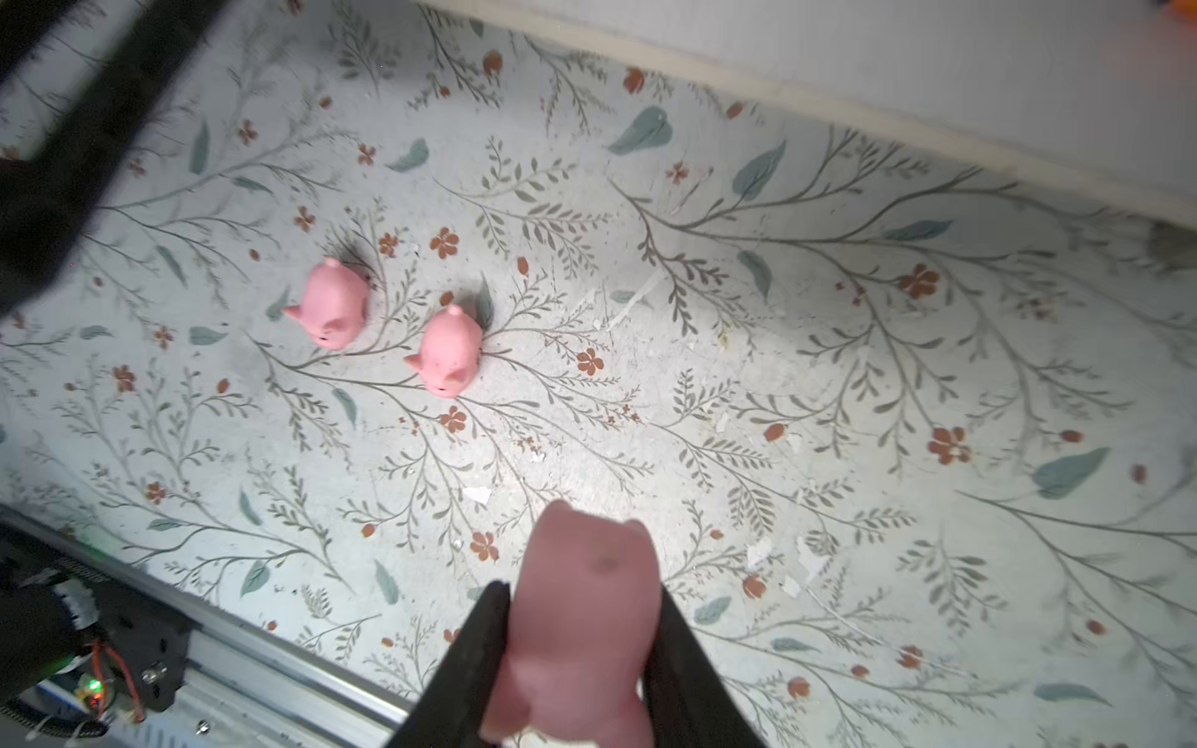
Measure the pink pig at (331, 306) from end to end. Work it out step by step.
Actual size ≈ 4.0 cm
Endpoints: (310, 335), (356, 274)
Size in pixels = √((356 − 310)² + (335 − 274)²) = 76 px
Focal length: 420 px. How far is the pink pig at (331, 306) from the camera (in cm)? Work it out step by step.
Distance from the camera = focal length × actual size / size in pixels = 420 × 4.0 / 76 = 22.1 cm
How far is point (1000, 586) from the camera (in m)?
0.204
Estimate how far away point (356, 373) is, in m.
0.259
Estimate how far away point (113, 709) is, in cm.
31.7
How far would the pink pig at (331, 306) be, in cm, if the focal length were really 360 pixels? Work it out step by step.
Distance from the camera = focal length × actual size / size in pixels = 360 × 4.0 / 76 = 18.9 cm
